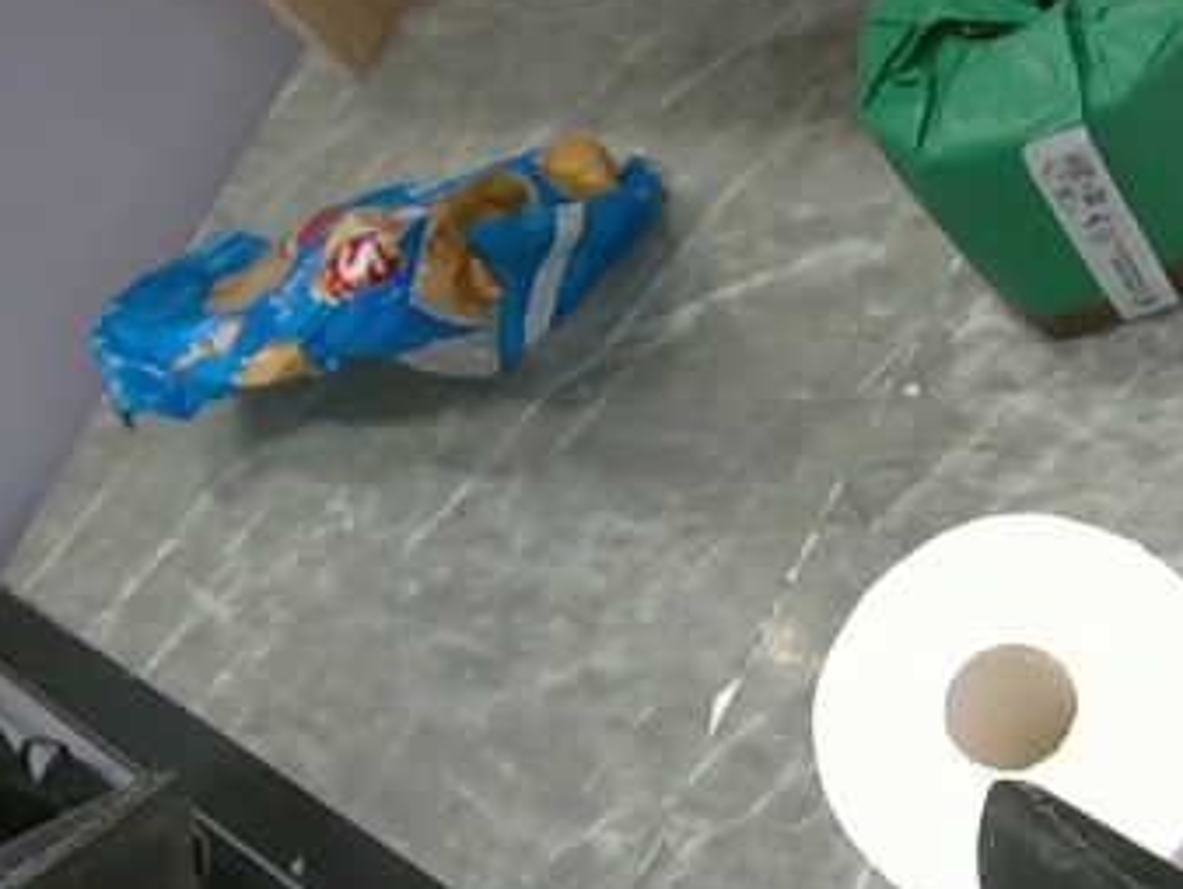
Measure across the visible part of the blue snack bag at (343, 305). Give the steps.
Actual size ≈ 28.6 cm
Opposite edges: (103, 371), (654, 222)
Apparent size = √((654 − 103)² + (371 − 222)²) = 571 px
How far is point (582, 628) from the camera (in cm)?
57.1
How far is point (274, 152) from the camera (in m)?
0.83
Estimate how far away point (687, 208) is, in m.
0.63
